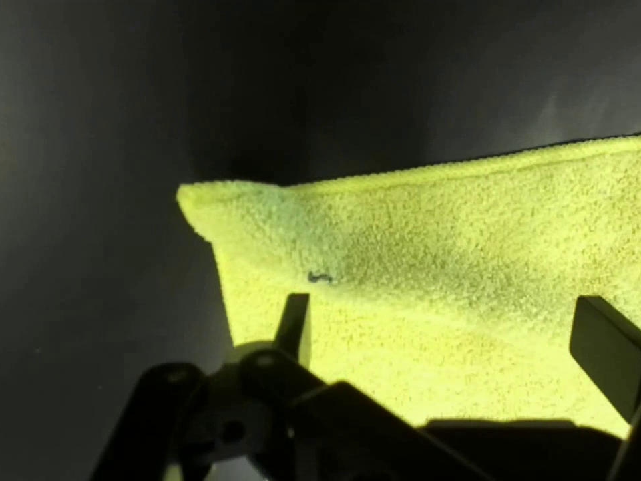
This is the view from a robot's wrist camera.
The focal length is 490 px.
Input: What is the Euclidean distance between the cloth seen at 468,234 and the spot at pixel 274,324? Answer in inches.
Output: Straight line: 3 inches.
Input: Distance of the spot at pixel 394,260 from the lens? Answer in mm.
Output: Estimated at 193 millimetres.
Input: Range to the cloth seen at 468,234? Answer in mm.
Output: Its depth is about 196 millimetres.
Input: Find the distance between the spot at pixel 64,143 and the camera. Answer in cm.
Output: 17 centimetres or so.
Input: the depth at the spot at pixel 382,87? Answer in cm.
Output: That's 17 centimetres.
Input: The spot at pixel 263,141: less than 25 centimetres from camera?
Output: yep
